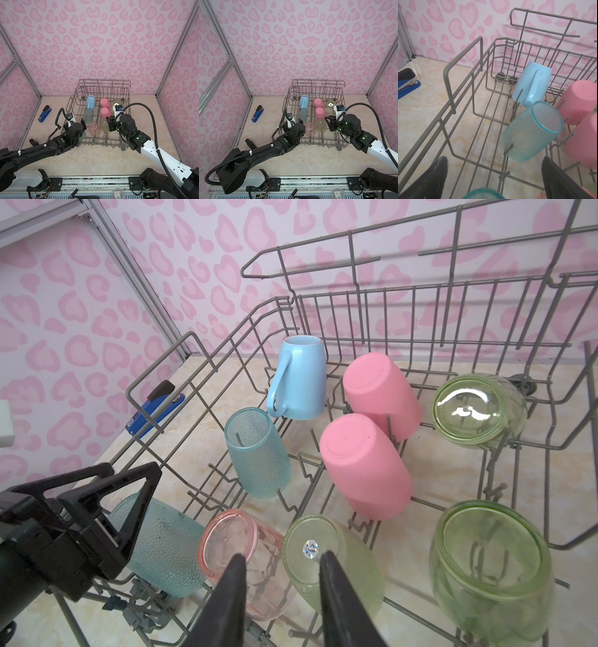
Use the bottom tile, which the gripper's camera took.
- In the wrist view, how should the gripper be shifted to sit in line with the yellow-green tumbler at pixel (354, 567)?
- 5.9 cm right, 9.4 cm down
- With respect to the gripper, is the salmon tumbler at pixel (226, 539) located on the left or on the right?
- Left
- After going 26 cm forward, am I still short of the salmon tumbler at pixel (226, 539)? (yes/no)
- No
- In the direction the gripper is pointing, how far off is the yellow-green tumbler at pixel (354, 567)?
- 6.5 cm
- Need to know: does aligning with the light-blue mug at pixel (298, 381) require a leftward move of the jaws? (yes/no)
- No
- In gripper-forward terms, how far away is the light-blue mug at pixel (298, 381) from the tips?
- 29.2 cm
